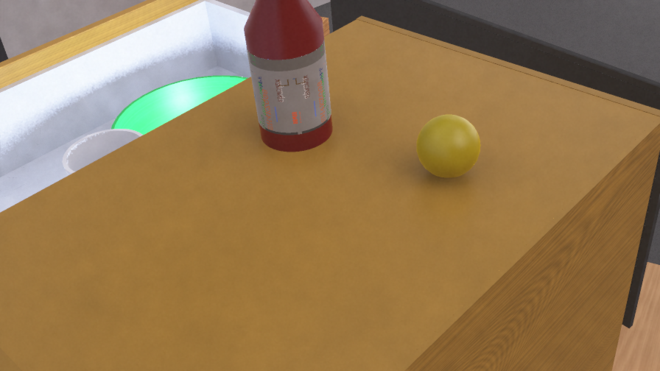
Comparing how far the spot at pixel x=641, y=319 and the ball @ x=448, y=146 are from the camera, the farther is the spot at pixel x=641, y=319.
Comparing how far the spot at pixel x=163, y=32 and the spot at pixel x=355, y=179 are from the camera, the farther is the spot at pixel x=163, y=32.
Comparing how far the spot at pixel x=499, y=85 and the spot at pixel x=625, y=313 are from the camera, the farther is the spot at pixel x=625, y=313.
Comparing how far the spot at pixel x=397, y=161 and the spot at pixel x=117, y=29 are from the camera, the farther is the spot at pixel x=117, y=29.
